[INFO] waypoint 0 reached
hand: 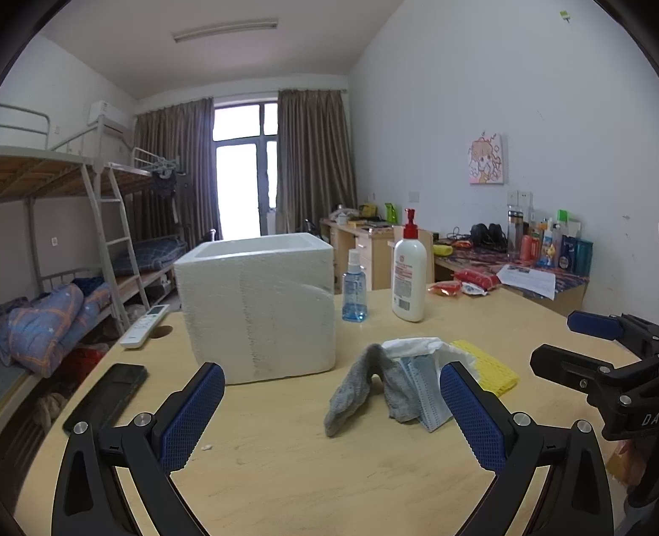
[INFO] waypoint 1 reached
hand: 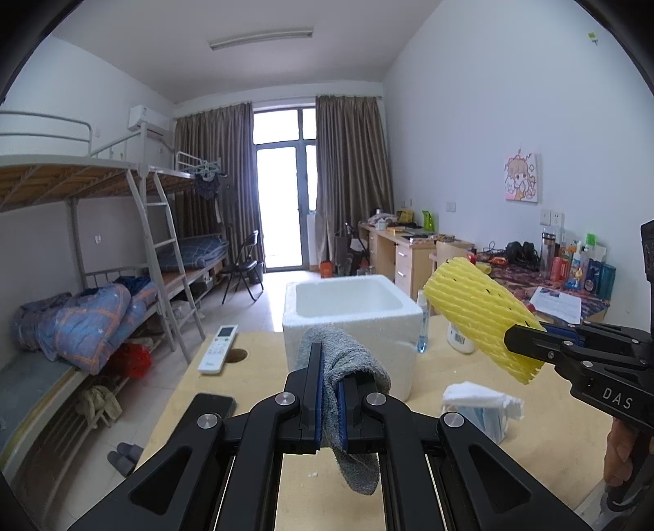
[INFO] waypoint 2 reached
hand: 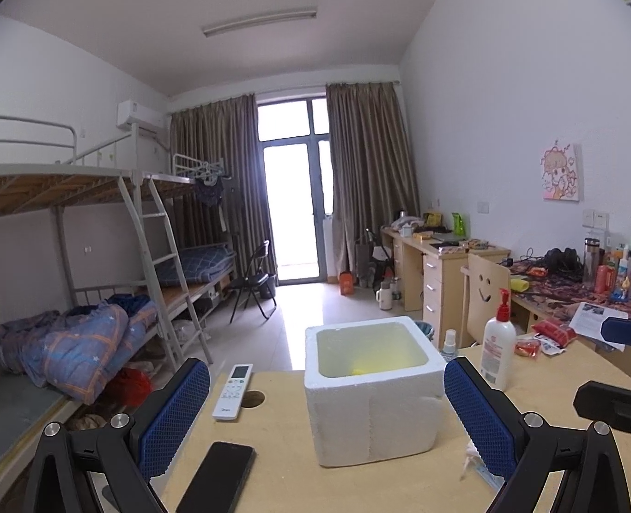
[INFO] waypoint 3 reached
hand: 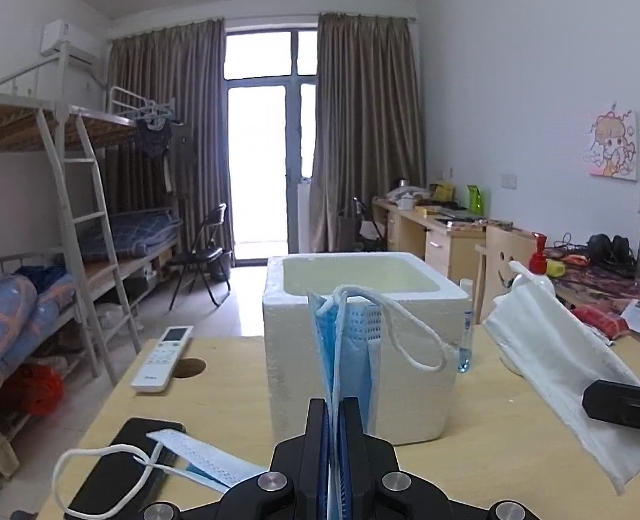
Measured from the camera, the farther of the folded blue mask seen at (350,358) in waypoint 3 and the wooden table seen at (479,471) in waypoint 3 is the wooden table.
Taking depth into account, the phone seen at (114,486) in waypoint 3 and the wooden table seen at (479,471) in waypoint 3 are 34 cm apart.
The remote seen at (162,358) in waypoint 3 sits 48 cm from the camera.
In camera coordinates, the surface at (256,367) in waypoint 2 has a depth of 192 cm.
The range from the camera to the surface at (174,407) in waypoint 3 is 39 cm.
